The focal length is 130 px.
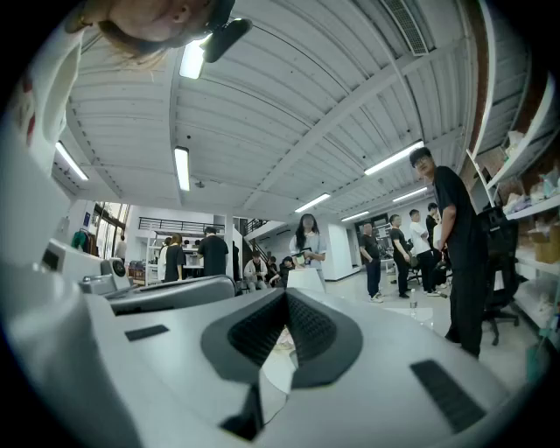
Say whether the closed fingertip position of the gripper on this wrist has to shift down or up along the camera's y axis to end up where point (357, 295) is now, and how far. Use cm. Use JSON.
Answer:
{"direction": "down", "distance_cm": 188.0}

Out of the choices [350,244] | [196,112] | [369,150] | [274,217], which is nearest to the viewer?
[196,112]

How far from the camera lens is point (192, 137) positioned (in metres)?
1.669

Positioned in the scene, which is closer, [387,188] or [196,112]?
[196,112]

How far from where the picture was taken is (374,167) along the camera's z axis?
7.037 feet

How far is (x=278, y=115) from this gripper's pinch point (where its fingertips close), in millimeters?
2168

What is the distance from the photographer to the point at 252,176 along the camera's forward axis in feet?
9.519

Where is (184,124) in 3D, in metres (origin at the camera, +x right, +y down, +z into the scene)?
(-1.464, -1.461, 1.409)

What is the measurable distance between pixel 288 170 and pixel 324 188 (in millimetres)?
1399

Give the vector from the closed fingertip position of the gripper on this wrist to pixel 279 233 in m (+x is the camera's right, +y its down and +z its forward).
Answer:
(-0.149, 0.421, 6.040)

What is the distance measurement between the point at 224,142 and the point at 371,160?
305.1 centimetres

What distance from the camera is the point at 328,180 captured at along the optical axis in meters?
3.295

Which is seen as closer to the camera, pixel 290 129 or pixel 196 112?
pixel 196 112

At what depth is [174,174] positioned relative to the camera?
2176 millimetres

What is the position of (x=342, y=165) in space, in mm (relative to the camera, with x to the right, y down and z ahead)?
(1369, -1317, 2741)

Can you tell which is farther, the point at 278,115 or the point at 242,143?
the point at 242,143

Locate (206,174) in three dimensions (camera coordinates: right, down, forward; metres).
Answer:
(-1.712, -1.083, 2.602)

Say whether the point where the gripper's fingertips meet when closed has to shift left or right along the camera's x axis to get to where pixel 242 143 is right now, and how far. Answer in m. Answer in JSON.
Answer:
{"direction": "left", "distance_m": 0.672}

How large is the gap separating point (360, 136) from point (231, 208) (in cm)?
417.9

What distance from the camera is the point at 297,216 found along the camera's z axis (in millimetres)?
5800

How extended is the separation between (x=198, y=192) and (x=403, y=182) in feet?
21.110

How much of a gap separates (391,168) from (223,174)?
400.8 cm

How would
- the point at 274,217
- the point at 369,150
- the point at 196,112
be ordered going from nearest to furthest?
the point at 196,112, the point at 369,150, the point at 274,217

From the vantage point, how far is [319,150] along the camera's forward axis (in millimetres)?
2279

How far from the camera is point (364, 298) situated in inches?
103.56

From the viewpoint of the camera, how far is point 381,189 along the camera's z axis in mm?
3881

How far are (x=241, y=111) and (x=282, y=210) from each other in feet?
12.473
